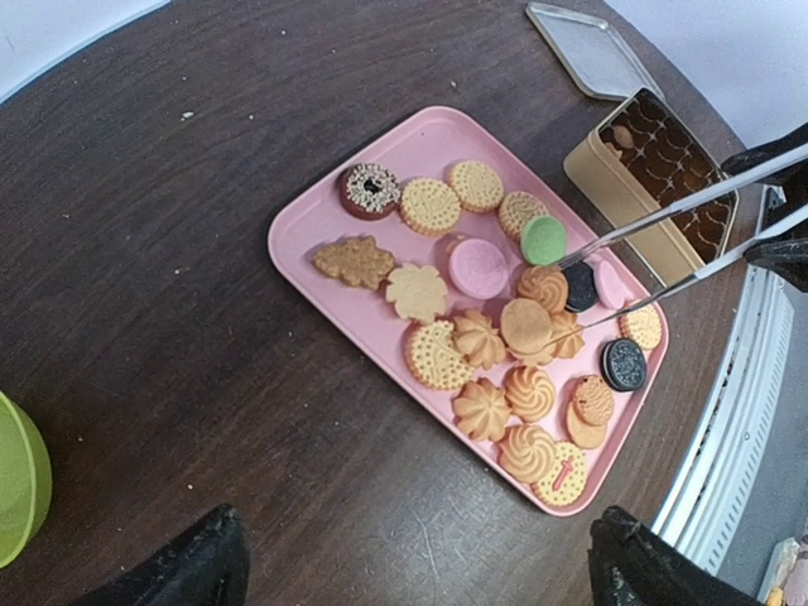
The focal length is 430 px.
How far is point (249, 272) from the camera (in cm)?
27.1
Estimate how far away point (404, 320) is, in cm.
28.8
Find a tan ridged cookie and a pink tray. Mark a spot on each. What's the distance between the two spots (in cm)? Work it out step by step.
Tan ridged cookie: at (431, 202), depth ≈ 31.3 cm
Pink tray: at (438, 138), depth ≈ 34.8 cm
Gap in the image plane ≈ 7.0 cm
Depth gap = 34.8 − 31.3 = 3.5 cm
Distance = √(gap in the image plane² + depth gap²) = √(7.0² + 3.5²) = 7.8 cm
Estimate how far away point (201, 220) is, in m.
0.271
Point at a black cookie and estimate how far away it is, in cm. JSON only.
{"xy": [624, 366], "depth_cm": 32.2}
